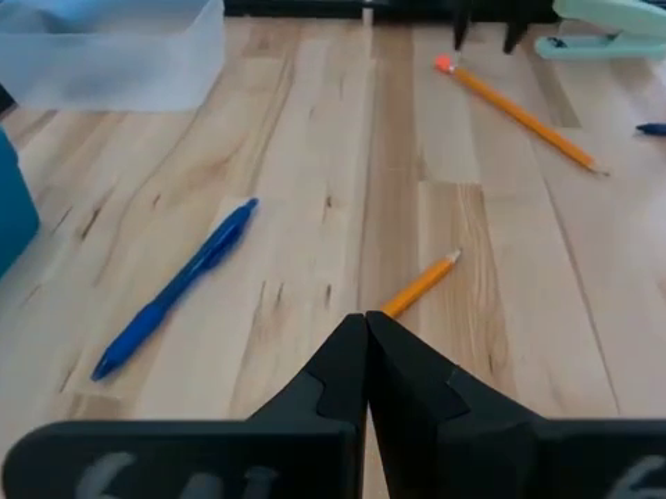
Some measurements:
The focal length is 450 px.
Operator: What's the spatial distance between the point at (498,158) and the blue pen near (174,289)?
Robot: 24.4 centimetres
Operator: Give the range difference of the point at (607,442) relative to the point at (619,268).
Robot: -22.5 centimetres
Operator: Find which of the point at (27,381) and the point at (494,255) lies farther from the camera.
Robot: The point at (494,255)
